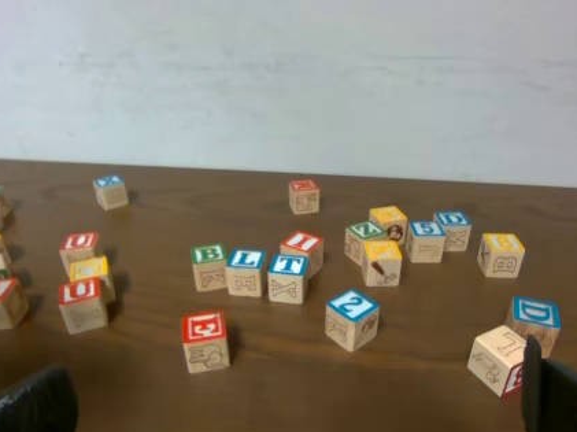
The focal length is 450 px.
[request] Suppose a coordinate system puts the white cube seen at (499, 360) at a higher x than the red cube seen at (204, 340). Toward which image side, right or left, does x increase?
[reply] right
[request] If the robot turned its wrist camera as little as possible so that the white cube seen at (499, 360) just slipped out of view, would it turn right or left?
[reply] left
